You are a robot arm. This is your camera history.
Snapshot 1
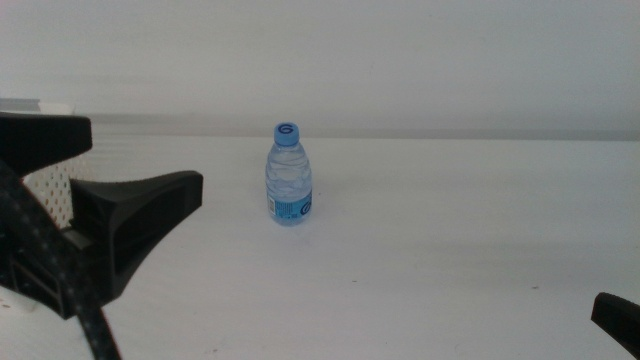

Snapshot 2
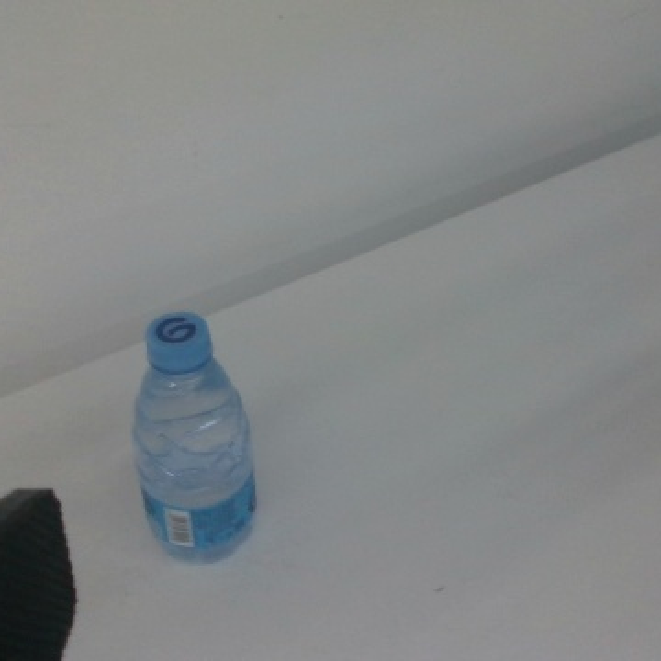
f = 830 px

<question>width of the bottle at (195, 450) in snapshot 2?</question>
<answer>61 mm</answer>
